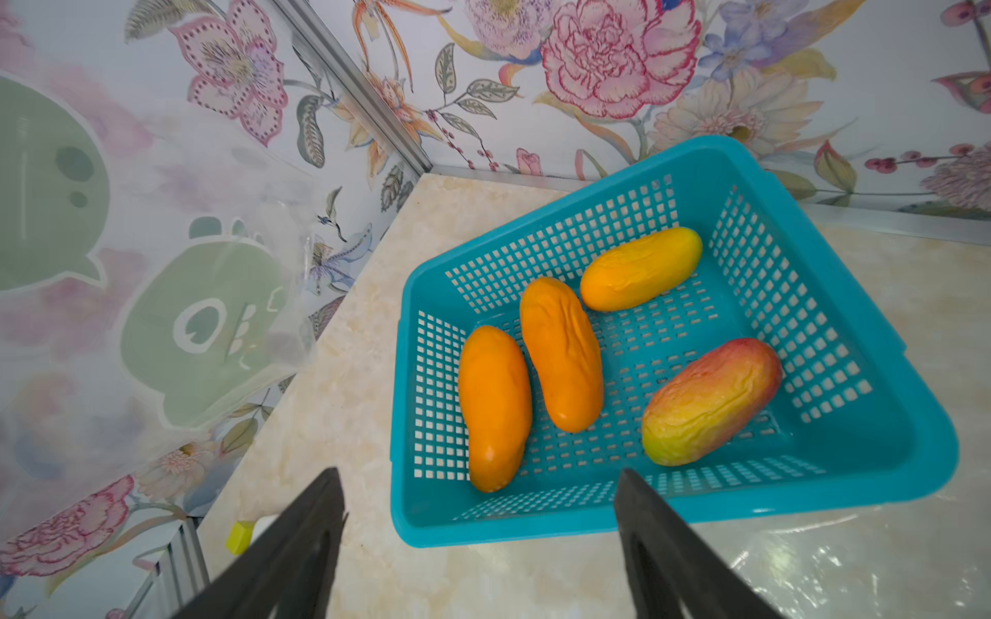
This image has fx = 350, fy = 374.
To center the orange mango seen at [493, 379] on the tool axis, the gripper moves 0.7 centimetres right and 13.5 centimetres down.
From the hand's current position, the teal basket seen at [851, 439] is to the right.
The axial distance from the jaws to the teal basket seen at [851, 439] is 9.4 centimetres.
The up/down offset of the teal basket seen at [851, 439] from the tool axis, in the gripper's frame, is 8.1 centimetres down.
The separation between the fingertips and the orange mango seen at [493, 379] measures 25.1 centimetres.
